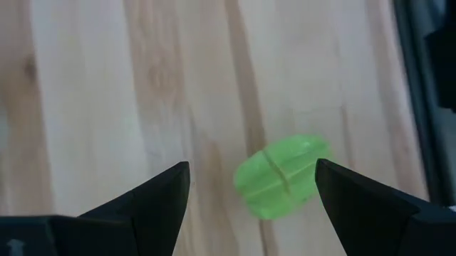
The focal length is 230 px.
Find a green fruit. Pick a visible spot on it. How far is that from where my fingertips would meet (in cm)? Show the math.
Where the fingertips would meet: pixel (251, 170), depth ≈ 11.0 cm
Green fruit: pixel (274, 177), depth ≈ 16.3 cm
Ahead = object depth − fingertip depth = 16.3 − 11.0 = 5.3 cm
Right of the fingertips ≈ 2.1 cm
Down from the fingertips ≈ 1.4 cm
Distance = √(ahead² + right² + down²) = √(5.3² + 2.1² + 1.4²) = 5.9 cm
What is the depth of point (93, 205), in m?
0.204
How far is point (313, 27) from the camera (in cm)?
20.2
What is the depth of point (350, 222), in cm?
8.0
